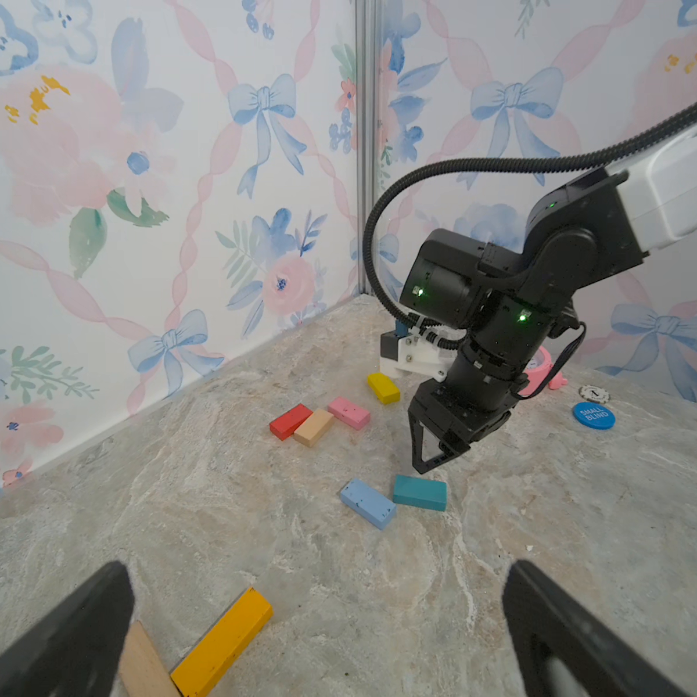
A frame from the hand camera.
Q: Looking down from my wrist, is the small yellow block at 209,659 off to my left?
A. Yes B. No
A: A. Yes
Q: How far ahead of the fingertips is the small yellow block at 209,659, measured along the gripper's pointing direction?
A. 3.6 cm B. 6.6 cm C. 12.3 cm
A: C. 12.3 cm
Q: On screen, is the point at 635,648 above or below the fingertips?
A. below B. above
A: A. below
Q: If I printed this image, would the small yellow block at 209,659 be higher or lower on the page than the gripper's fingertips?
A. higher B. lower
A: B. lower
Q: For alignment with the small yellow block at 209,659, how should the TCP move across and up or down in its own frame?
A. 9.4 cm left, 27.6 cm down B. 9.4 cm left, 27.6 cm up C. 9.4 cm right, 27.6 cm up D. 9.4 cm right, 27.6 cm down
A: A. 9.4 cm left, 27.6 cm down
